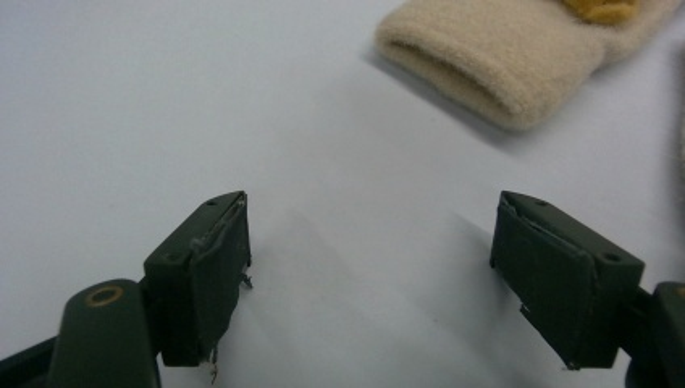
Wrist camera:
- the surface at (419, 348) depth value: 9.5cm
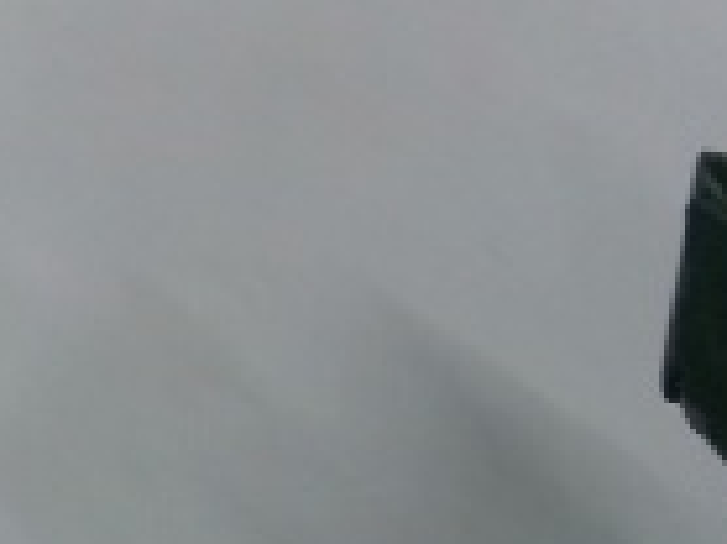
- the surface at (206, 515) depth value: 12.2cm
